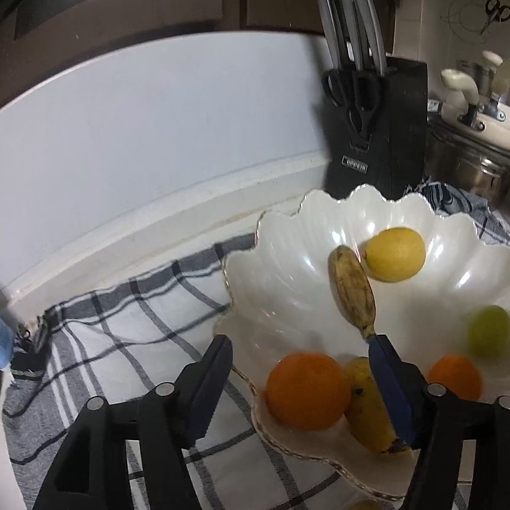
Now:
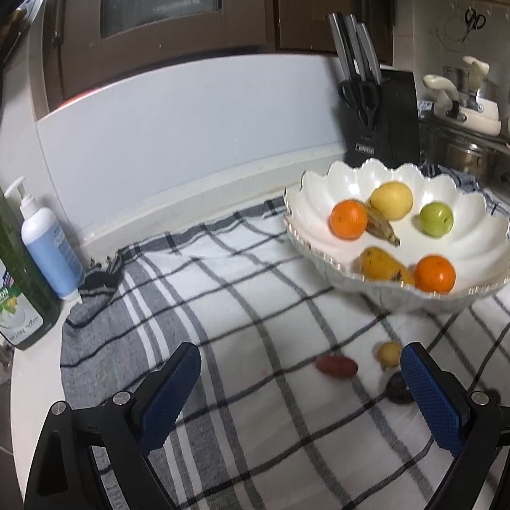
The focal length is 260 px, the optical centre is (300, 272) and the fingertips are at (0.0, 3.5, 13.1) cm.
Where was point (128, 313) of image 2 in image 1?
[58, 409]
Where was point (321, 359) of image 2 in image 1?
out of view
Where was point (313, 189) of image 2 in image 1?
[278, 237]
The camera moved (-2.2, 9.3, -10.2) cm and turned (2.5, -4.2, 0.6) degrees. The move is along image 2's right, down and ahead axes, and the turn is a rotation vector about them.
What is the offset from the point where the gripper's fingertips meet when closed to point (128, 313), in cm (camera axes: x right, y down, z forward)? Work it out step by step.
Same point in image 1: (58, 409)
Lens distortion: too large to triangulate
Estimated depth ≈ 24.9 cm
Right of the camera ≈ -19.7 cm
Down from the camera ≈ 4.7 cm
From the fingertips = (right, down, depth) − fingertips = (-19.7, 4.7, 24.9) − (0.0, 3.5, 13.1) = (-19.7, 1.2, 11.8) cm
Would closing now pinch that exact spot? no
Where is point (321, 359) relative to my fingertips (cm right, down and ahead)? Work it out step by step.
Same point in image 1: out of view, so can't triangulate
Estimated depth ≈ 19.6 cm
Right of the camera ≈ 1.7 cm
Down from the camera ≈ 6.9 cm
From the fingertips = (right, down, depth) − fingertips = (1.7, 6.9, 19.6) − (0.0, 3.5, 13.1) = (1.7, 3.4, 6.5) cm
Would closing now pinch that exact spot? no
